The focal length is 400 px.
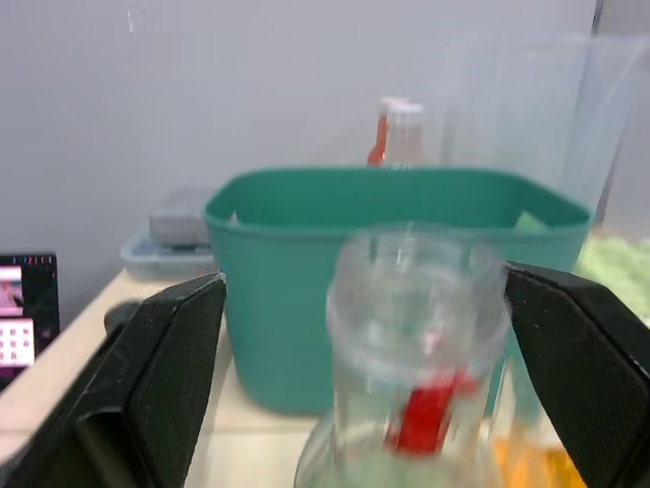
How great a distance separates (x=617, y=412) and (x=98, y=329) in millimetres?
422

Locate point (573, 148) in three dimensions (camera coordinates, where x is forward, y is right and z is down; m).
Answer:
(0.416, 0.259, -0.099)

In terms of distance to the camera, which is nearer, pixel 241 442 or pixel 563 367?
pixel 563 367

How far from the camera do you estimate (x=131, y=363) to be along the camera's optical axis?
0.061m

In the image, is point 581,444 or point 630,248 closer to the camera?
point 581,444

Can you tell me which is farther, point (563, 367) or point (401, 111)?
point (401, 111)

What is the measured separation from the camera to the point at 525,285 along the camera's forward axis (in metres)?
0.088

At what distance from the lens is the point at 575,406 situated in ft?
0.235

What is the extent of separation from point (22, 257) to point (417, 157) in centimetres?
62.9

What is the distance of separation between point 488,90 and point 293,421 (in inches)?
15.15

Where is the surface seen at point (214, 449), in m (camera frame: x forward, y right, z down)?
(0.261, -0.071, 0.133)

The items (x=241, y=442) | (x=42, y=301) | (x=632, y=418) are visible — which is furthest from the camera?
(x=42, y=301)

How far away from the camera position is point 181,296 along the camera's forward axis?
77 millimetres

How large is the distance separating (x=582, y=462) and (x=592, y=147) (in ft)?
1.448

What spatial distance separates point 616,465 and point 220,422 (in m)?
0.265

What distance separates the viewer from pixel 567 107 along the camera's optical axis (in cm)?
40.2

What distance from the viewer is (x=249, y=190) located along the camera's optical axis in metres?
0.358

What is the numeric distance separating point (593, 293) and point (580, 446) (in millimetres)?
27

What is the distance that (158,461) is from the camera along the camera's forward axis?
62 mm

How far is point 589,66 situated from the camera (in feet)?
1.266

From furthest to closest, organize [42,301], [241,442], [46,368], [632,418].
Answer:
[42,301] → [46,368] → [241,442] → [632,418]

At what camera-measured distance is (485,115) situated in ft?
1.462

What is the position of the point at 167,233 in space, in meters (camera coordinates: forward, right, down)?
(0.515, -0.200, -0.014)
